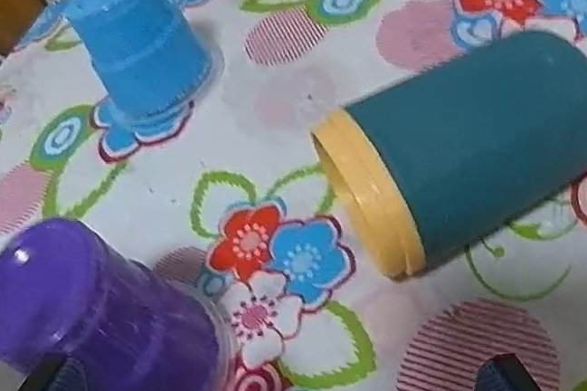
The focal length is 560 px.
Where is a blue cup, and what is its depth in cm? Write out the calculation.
Pixel: (149, 58)
Endpoints: (92, 66), (181, 13)
Apparent size = sqrt((181 - 92)^2 + (66 - 13)^2) = 104 px
Actual size ≈ 5.9 cm
Distance from the camera = focal length * actual size / apparent size = 560 * 5.9 / 104 = 31.8 cm
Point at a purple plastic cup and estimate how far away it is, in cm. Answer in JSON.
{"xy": [59, 291], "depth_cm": 16.0}
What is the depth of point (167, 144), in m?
0.31
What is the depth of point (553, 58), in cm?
18.3
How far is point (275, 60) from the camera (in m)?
0.32
